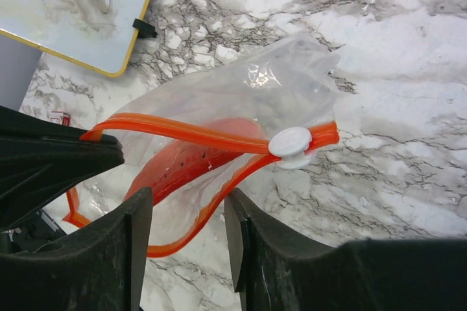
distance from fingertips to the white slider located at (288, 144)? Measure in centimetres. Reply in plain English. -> About 6 cm straight-line.
